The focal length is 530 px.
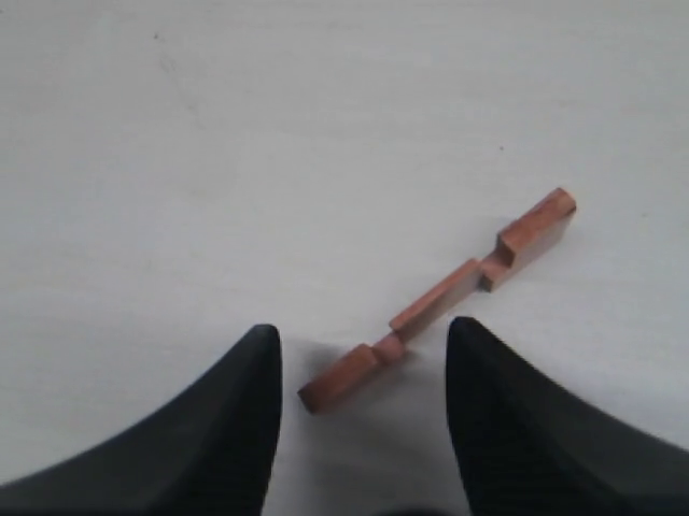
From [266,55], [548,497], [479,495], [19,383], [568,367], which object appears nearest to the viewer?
[548,497]

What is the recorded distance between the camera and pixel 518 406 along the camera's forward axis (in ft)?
0.276

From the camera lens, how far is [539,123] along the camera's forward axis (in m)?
0.156

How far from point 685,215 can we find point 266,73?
0.433ft

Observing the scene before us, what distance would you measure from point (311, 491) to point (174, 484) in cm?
7.8

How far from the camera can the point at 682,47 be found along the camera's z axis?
0.156 meters

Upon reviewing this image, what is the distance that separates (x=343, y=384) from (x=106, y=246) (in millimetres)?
94

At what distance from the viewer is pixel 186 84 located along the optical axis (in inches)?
7.30

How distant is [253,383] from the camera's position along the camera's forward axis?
0.101 meters

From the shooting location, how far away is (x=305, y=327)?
147 mm

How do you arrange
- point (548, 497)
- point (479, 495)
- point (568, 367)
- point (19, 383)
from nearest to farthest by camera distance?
1. point (548, 497)
2. point (479, 495)
3. point (568, 367)
4. point (19, 383)

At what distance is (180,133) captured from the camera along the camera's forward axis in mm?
179

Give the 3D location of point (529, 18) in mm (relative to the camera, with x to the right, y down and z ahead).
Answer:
(59, -69, 169)

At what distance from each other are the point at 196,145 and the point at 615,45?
0.134 metres

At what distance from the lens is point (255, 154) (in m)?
0.170

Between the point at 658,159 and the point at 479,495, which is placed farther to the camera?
the point at 658,159

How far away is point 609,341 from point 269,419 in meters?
0.085

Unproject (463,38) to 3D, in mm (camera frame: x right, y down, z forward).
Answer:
(39, -64, 171)

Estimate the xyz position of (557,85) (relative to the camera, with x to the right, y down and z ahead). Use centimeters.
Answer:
(6.4, -4.5, 16.0)

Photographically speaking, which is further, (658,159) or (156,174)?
(156,174)

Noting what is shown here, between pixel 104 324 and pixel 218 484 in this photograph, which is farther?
pixel 104 324

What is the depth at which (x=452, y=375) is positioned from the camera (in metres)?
0.127

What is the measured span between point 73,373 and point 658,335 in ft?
0.516
